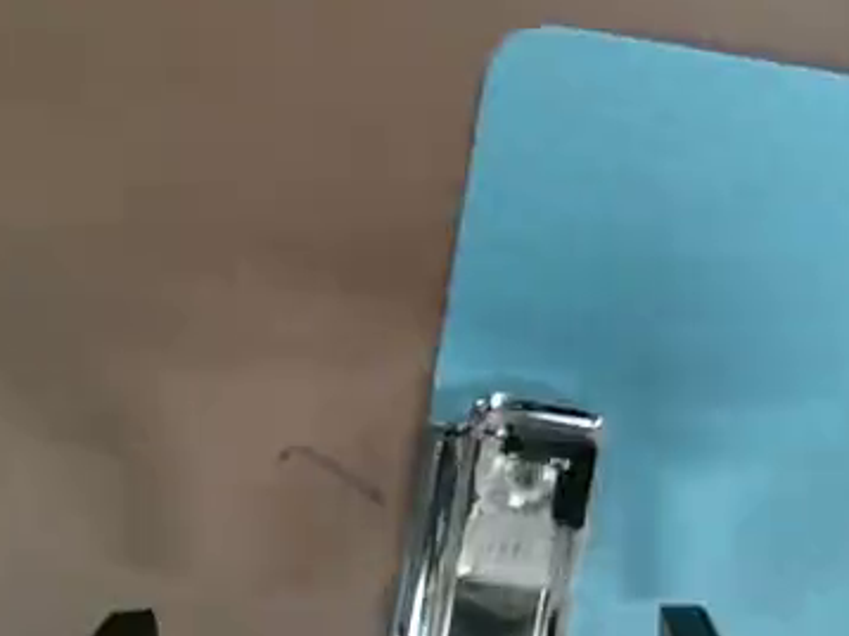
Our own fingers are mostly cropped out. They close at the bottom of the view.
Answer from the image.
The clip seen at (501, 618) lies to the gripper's right.
